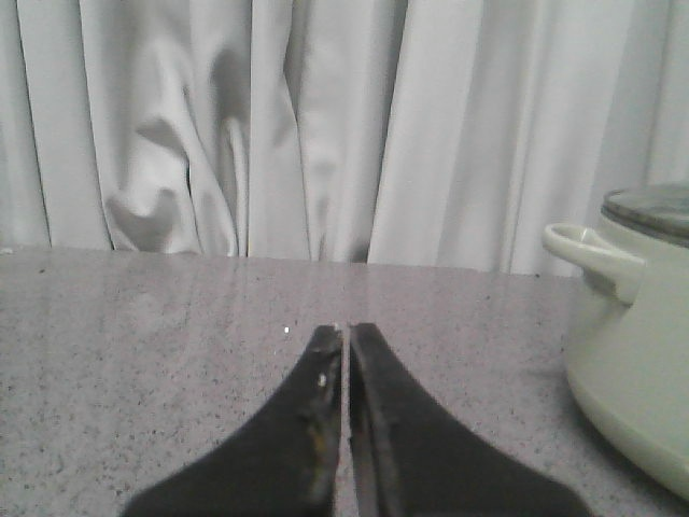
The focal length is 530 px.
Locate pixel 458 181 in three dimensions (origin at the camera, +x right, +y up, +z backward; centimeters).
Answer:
(13.6, 6.7, -64.0)

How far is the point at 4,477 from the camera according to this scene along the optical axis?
0.265 metres

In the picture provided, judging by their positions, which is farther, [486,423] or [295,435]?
[486,423]

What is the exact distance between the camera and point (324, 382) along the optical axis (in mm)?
91

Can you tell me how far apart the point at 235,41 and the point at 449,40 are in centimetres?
24.0

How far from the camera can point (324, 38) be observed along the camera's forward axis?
2.015 ft

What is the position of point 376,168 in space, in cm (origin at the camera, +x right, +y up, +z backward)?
(3.8, 8.3, -64.4)

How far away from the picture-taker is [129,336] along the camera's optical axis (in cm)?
42.4

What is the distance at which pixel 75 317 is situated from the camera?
0.452 meters

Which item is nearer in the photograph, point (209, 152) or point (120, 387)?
point (120, 387)

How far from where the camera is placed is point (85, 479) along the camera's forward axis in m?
0.268

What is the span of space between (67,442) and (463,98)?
0.504 m

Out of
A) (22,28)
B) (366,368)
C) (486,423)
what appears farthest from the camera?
(22,28)

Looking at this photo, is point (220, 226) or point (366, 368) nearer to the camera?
point (366, 368)

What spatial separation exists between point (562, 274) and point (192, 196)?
1.547ft

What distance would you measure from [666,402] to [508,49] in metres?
0.473

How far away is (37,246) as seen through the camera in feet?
2.078

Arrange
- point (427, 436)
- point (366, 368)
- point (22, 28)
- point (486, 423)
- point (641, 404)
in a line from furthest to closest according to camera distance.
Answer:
point (22, 28)
point (486, 423)
point (641, 404)
point (366, 368)
point (427, 436)

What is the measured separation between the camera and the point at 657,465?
10.32 inches

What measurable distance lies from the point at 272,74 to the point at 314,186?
140 mm

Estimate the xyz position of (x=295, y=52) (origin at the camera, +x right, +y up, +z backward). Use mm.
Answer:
(-58, 216, -625)

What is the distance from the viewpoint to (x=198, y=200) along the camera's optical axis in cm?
63.9

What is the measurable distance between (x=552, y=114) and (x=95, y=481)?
0.578 metres
